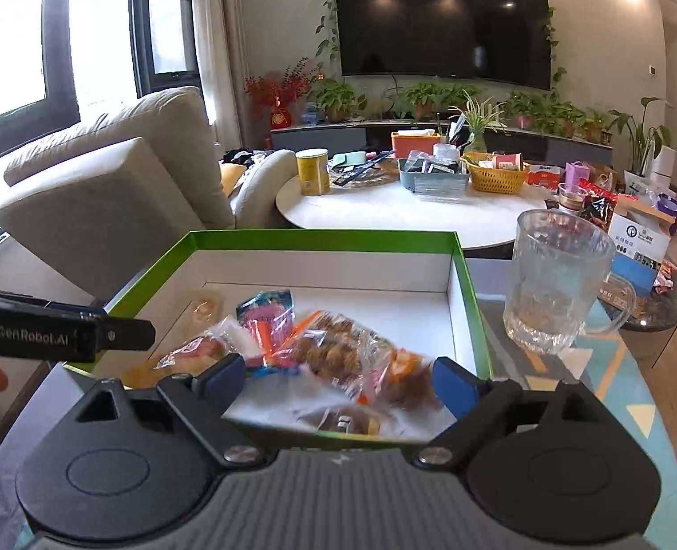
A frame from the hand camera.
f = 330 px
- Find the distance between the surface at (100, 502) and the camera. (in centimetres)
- 3.3 centimetres
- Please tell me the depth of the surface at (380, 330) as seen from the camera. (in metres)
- 0.287 metres
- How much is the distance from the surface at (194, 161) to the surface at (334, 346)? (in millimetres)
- 464 millimetres
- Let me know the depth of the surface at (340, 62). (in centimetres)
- 203.1 centimetres
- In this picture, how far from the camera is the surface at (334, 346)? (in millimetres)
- 239 millimetres
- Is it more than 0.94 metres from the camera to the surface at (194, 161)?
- no
